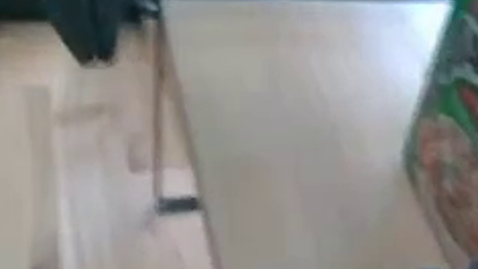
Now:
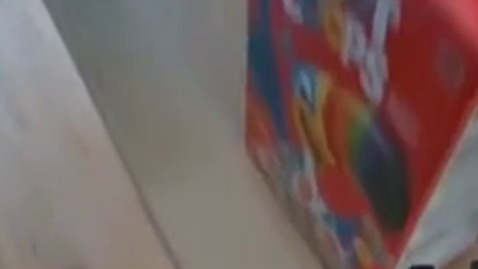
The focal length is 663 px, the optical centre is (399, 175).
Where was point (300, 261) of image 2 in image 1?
out of view
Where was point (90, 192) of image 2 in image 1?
out of view
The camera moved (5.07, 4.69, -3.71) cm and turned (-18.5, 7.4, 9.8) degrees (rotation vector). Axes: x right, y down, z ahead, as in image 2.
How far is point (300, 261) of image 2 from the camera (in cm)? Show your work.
Match in image 1: out of view, so can't triangulate
Estimated depth: about 20.8 cm
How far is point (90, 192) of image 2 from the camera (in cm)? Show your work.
Match in image 1: out of view, so can't triangulate
Estimated depth: about 36.0 cm
